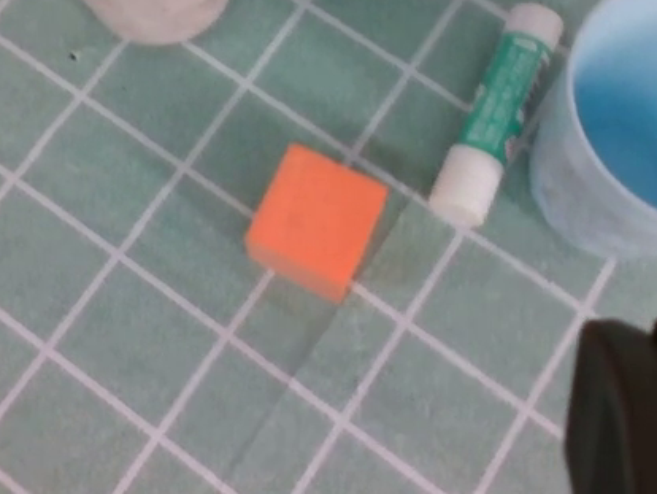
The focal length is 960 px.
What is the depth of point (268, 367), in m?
0.345
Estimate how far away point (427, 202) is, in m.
0.363
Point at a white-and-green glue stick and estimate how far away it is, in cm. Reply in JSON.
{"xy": [495, 115], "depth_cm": 36.5}
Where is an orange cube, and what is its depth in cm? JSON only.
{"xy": [316, 223], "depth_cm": 32.2}
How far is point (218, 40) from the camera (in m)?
0.384
